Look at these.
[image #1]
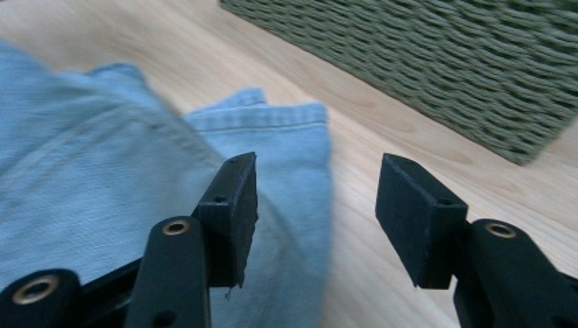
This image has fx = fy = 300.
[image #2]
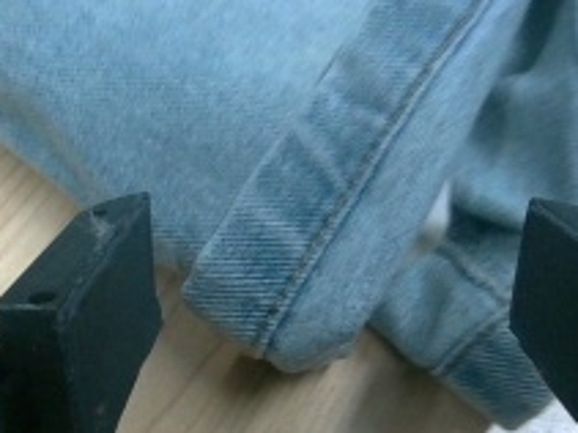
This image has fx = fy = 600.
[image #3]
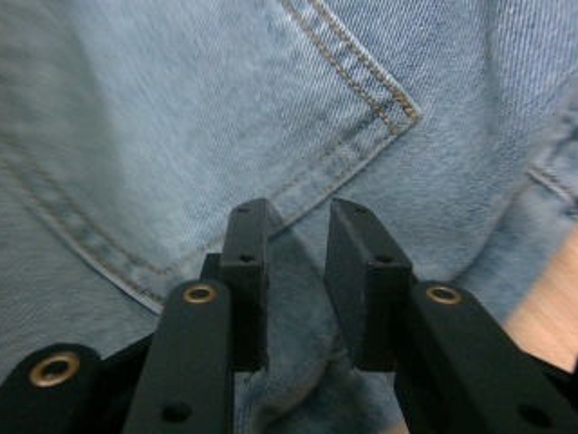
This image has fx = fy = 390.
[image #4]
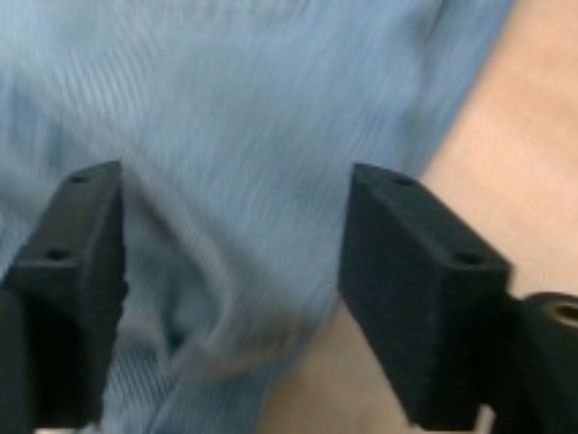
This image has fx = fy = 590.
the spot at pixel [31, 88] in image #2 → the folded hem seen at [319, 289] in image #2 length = 75 millimetres
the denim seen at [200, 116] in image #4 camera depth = 179 millimetres
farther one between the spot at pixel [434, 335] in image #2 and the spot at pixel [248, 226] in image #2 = The spot at pixel [434, 335] in image #2
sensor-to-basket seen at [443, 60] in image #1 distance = 221 millimetres
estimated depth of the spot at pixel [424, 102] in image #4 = 199 millimetres
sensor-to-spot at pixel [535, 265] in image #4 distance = 183 millimetres
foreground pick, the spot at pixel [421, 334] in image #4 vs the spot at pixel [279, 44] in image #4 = The spot at pixel [421, 334] in image #4
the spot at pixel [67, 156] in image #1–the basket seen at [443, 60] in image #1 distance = 257 millimetres
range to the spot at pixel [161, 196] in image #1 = 174 millimetres
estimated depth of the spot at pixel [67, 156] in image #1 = 163 millimetres
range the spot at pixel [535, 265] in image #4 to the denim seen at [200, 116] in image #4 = 105 millimetres
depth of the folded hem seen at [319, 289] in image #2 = 95 millimetres
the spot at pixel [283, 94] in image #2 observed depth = 111 millimetres
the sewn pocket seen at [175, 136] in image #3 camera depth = 137 millimetres
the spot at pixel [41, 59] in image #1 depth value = 321 millimetres
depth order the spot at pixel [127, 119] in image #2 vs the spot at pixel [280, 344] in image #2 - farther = The spot at pixel [127, 119] in image #2
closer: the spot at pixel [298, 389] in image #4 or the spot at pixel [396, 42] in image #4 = The spot at pixel [298, 389] in image #4
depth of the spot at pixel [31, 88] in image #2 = 123 millimetres
